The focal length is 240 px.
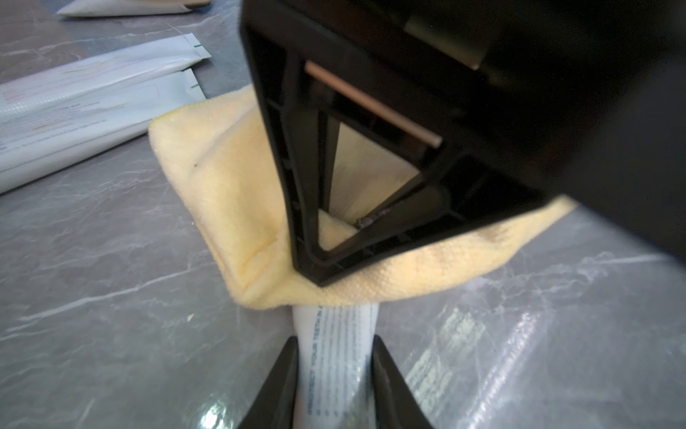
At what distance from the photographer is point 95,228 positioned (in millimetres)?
136

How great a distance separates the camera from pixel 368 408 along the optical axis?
0.08 metres

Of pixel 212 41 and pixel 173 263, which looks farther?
pixel 212 41

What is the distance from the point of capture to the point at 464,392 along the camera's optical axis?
0.09 meters

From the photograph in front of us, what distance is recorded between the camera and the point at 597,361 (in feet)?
0.31

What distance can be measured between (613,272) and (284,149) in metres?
0.15

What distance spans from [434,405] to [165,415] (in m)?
0.11

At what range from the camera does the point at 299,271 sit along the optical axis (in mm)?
95

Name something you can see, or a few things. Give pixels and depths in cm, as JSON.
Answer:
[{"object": "toothpaste tube", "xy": [336, 374], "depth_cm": 8.2}, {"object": "yellow cloth", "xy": [230, 186], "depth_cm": 9.8}]

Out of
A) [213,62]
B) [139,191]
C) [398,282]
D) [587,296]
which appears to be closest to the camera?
[398,282]

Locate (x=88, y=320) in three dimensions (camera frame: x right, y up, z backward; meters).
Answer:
(-0.118, -0.049, -0.115)

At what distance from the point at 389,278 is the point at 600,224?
11.8 centimetres

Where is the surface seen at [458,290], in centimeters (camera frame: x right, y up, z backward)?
(5.6, -3.4, -11.0)

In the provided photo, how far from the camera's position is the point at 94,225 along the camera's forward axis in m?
0.14

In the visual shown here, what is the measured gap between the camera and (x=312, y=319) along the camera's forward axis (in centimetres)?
9.4

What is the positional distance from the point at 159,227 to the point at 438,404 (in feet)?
0.51

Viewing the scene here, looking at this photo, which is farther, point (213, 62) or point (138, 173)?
point (213, 62)

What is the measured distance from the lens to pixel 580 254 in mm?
114
